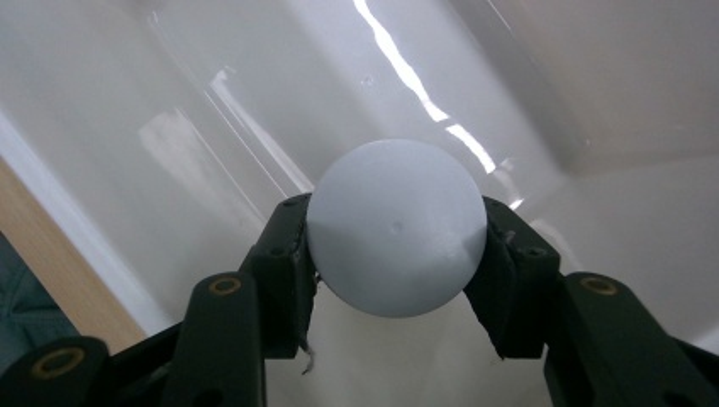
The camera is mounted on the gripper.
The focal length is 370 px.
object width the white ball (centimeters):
4
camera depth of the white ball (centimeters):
9
